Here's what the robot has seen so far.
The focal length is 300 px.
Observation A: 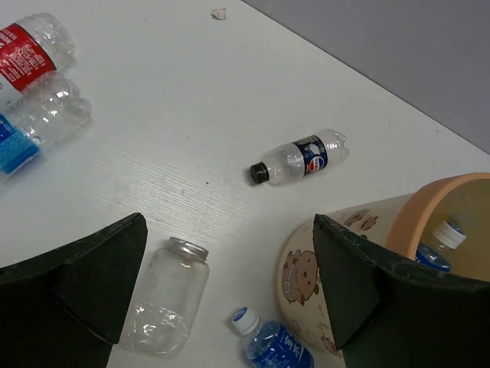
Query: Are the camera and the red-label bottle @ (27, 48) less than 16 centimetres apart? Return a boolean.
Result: False
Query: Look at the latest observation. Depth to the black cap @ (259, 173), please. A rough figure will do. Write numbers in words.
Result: Forty-four centimetres.
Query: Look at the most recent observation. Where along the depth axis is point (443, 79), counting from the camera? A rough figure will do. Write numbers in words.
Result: Fifty-four centimetres.
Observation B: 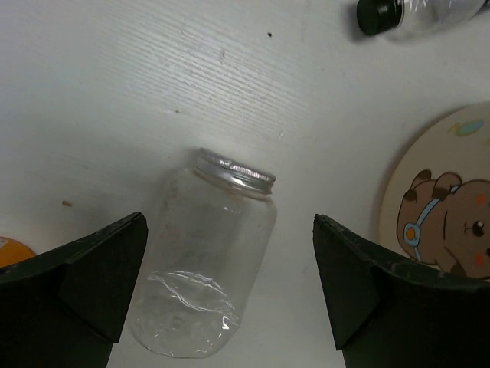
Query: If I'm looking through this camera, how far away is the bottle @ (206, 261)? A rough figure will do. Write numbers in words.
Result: Nineteen centimetres.
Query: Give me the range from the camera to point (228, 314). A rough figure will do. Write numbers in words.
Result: Twenty centimetres.
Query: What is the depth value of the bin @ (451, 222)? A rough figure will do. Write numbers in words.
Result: Nineteen centimetres.
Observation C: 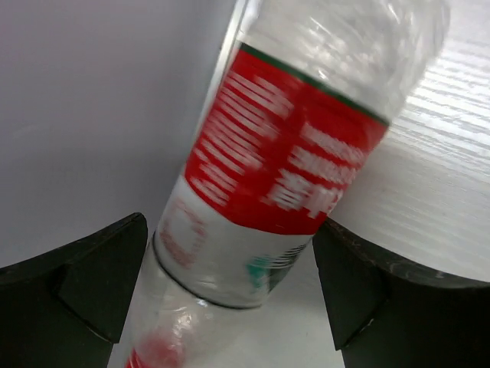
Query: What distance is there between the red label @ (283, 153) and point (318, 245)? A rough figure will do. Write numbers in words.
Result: Six centimetres.
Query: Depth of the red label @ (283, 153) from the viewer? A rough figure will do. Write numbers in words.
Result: Ten centimetres.
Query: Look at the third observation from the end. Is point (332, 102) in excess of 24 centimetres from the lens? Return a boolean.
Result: True
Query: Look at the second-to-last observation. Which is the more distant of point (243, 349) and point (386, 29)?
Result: Point (243, 349).
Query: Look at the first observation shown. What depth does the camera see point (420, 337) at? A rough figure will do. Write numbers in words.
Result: Six centimetres.
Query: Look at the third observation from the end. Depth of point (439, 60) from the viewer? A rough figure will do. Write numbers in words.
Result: Fifty-one centimetres.
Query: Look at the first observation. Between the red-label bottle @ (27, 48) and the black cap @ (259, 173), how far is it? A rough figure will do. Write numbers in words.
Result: Thirty-two centimetres.
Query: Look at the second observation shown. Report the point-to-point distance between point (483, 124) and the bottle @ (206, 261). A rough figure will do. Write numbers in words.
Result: Twenty-one centimetres.
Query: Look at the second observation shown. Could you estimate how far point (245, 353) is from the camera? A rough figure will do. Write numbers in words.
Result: Twenty-seven centimetres.
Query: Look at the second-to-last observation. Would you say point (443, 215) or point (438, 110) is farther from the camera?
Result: Point (438, 110).
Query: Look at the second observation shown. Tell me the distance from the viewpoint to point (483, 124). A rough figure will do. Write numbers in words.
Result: Twenty-one centimetres.
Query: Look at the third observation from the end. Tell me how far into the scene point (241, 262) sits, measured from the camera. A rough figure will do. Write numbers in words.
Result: Forty-three centimetres.
